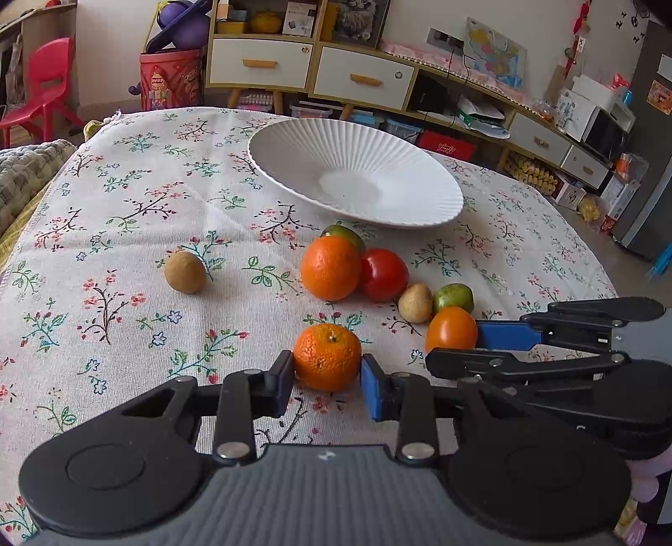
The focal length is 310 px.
How far is the surface at (167,481) located from the surface at (512,171)? (in inches) A rough figure will do. Leave out the unit. 73
How far away does the surface at (564,385) sit from the point where this was shot? (in inches) A rough figure will do. Leave out the unit. 4
Which object has the greater depth, the surface at (524,408) or the surface at (518,259)? surface at (518,259)
need distance the surface at (564,385) to the surface at (518,259)
(in inches) A rough figure will do. Leave out the unit. 10
Distance of the surface at (212,32) relative to the surface at (524,408)? (in inches) A rough figure will do. Leave out the unit. 49
Tell me the distance from the viewpoint to the surface at (167,481). (in inches) A rough figure will do. Leave out the unit. 2
What is the depth value of the surface at (212,32)? (in inches) A rough figure will do. Leave out the unit. 30
